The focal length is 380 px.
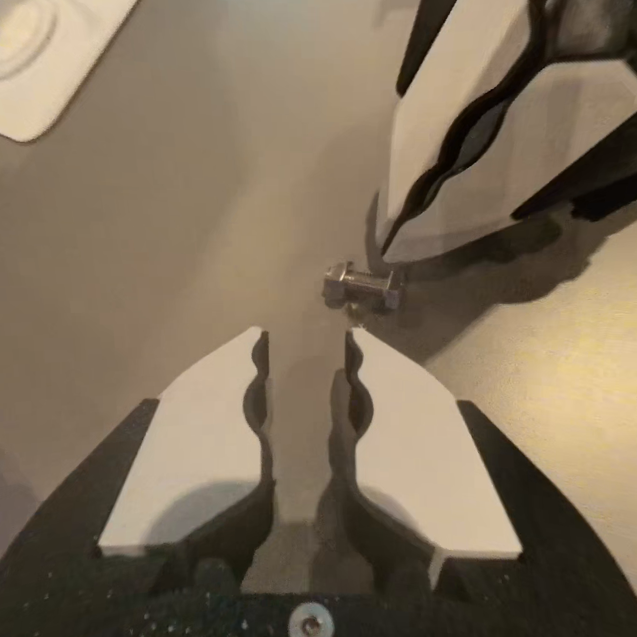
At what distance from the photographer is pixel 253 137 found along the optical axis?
0.244 meters

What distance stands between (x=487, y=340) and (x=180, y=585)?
0.469 ft

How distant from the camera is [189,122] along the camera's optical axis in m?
0.266

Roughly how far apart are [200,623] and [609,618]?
0.057 metres

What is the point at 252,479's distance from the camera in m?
0.071

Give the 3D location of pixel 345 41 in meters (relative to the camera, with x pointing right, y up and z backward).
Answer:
(0.016, 0.162, -0.250)

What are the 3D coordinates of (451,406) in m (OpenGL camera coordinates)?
(0.032, -0.022, -0.092)

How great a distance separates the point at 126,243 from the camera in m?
0.245

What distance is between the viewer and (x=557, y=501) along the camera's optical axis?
0.068 m

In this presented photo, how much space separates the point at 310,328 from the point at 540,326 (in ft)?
0.321

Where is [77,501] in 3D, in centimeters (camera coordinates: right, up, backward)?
(-4.4, -3.3, -6.5)

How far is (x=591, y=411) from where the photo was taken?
0.142 meters

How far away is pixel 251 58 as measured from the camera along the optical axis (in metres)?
0.270

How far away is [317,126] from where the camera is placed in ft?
0.763

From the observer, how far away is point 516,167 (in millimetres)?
128

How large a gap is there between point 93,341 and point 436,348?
0.634ft

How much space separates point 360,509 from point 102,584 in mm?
43
